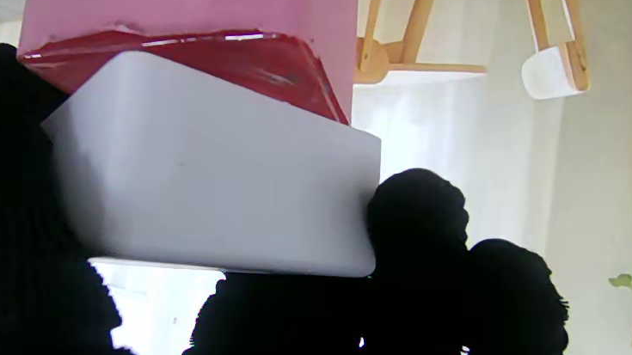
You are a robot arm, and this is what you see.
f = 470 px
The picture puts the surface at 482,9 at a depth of 48 cm.
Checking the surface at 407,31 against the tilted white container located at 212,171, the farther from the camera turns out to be the surface at 407,31.
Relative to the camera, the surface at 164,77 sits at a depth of 8 cm.
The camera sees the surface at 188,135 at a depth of 8 cm.
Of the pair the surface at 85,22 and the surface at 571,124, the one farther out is the surface at 571,124.
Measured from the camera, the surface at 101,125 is 8 cm away.
